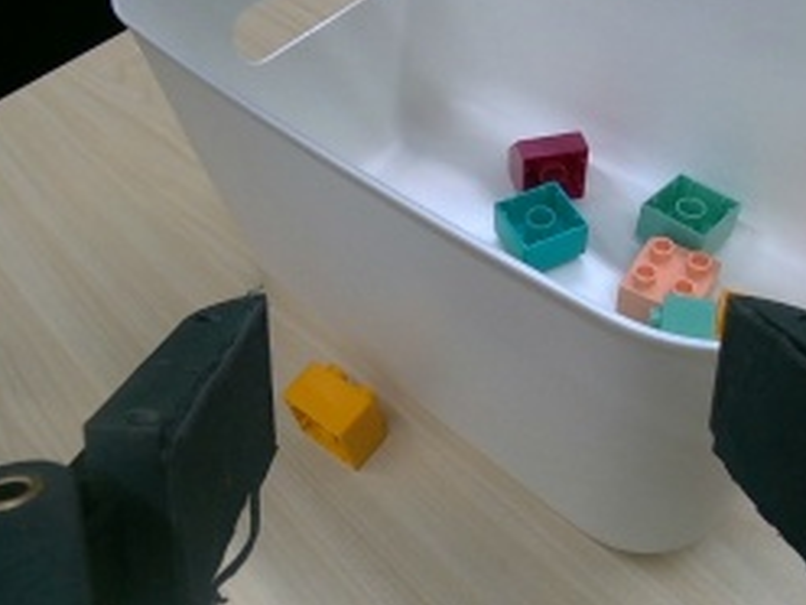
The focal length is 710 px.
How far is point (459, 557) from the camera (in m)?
0.256
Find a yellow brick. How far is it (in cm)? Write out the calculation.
Position in the image: (333, 411)
Endpoints: (297, 378), (379, 443)
Size in the image = sqrt((379 - 297)**2 + (443 - 378)**2) = 105 px
Actual size ~ 4.1 cm
Distance from the camera = focal length * actual size / size in the image = 710 * 4.1 / 105 = 27.7 cm
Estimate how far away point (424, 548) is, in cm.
26.0
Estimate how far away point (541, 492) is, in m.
0.247
